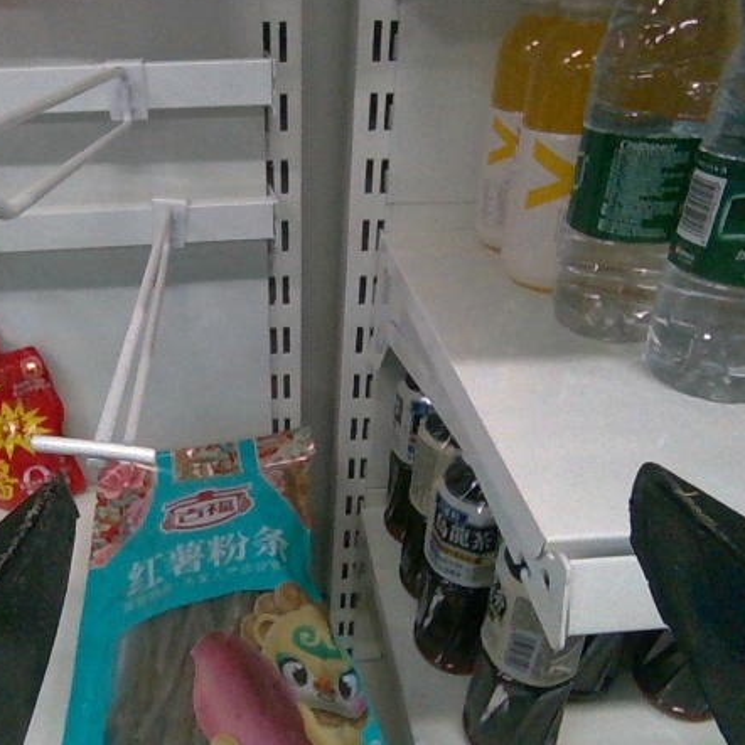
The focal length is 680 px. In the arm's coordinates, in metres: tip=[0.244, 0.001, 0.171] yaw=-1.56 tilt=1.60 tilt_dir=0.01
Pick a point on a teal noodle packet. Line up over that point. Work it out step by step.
Teal noodle packet: at (214, 609)
Where the gripper would land: below the picture
Gap right in the picture ≈ -0.059 m
Gap up in the picture ≈ 0.244 m
Picture right, in the arm's axes = (cos(yaw), sin(yaw)) = (cos(-1.56), sin(-1.56)) = (0.011, -1.000)
Picture up, in the arm's axes = (-sin(yaw), cos(yaw)) = (1.000, 0.011)
Move = gap right × picture right + gap up × picture up = -0.059 × (0.011, -1.000) + 0.244 × (1.000, 0.011) = (0.243, 0.062) m
Goal = tip + move = (0.244, 0.001) + (0.243, 0.062) = (0.487, 0.063) m
Length of the move = √(0.243² + 0.062²) = 0.251 m
Lined up before the move (within 0.02 m)? 0.251 ≥ 0.02, so no
